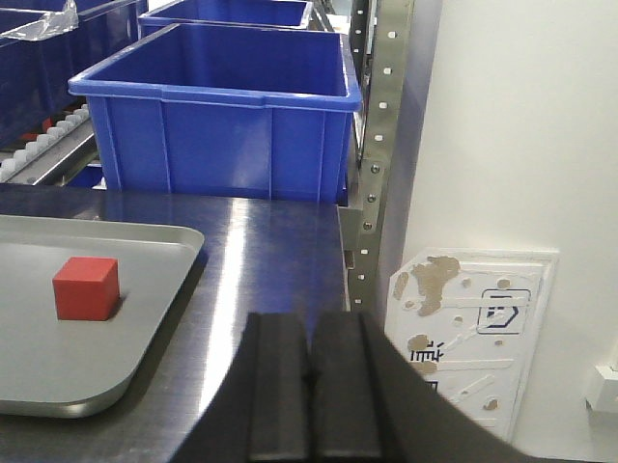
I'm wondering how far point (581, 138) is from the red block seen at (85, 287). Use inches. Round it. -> 31 inches.
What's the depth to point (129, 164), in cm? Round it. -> 62 centimetres.
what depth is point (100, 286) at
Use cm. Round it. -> 34 centimetres.
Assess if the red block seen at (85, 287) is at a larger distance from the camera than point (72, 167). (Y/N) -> N.
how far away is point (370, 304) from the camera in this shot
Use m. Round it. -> 0.84 metres.
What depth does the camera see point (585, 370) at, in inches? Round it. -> 39 inches.
